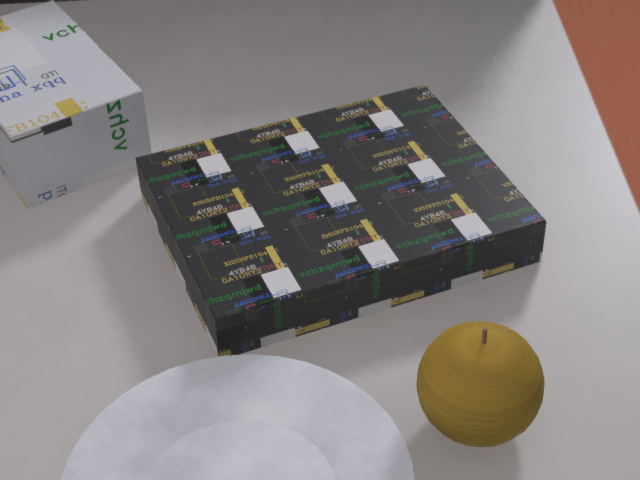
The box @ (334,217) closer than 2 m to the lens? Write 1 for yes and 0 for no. 1
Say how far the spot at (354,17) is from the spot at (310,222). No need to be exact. 0.33 m
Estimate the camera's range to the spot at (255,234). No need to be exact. 0.73 m
